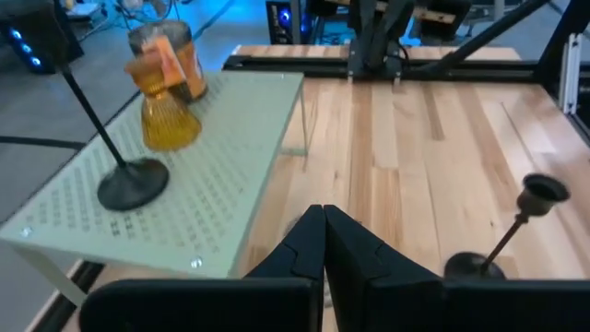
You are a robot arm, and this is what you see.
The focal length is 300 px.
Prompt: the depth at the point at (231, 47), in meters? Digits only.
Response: 3.081

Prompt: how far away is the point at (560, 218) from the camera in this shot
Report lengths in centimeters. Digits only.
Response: 41.1

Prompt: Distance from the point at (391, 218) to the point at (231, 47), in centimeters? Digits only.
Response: 307.3

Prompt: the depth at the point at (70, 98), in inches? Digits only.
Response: 100.9

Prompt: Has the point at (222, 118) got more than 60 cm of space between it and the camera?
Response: No

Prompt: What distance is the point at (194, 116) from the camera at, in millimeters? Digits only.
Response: 353

